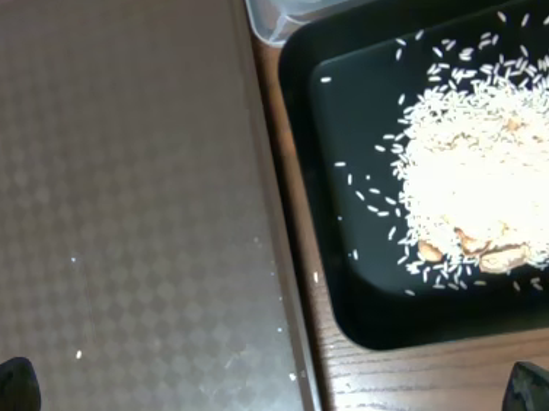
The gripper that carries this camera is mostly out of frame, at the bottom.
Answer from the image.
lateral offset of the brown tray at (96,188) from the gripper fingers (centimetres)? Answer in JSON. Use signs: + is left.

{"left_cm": 12.6}

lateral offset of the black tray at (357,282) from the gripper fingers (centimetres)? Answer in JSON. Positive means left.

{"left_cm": -5.7}

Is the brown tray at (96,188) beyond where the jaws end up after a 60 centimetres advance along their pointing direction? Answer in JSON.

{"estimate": false}

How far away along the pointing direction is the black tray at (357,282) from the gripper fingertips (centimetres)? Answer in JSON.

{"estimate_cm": 18.6}

